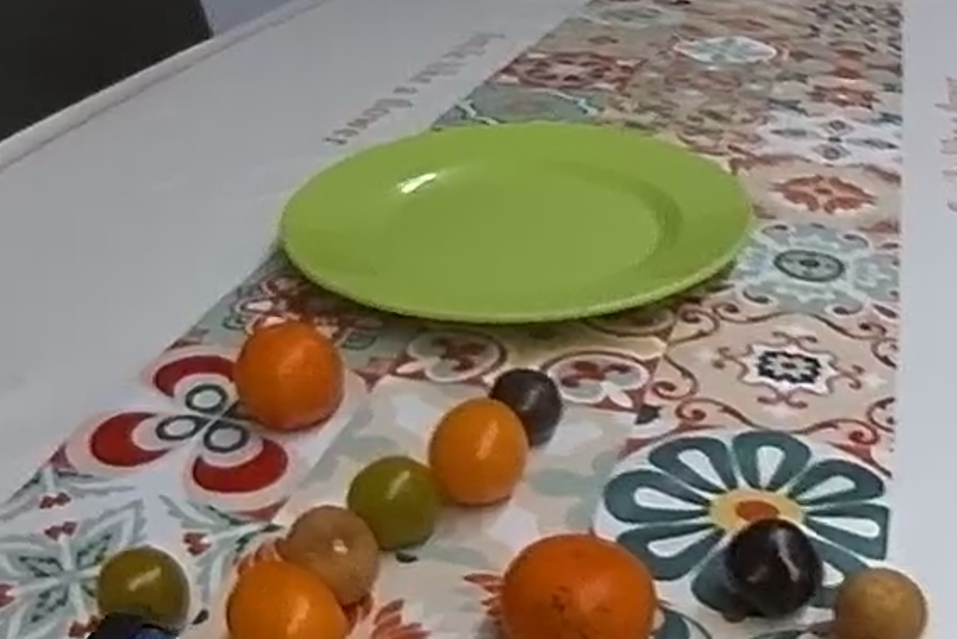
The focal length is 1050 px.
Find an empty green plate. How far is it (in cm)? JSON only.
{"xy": [514, 219], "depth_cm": 49.7}
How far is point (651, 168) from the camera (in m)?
0.53
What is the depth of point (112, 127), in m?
0.65
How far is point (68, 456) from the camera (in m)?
0.34
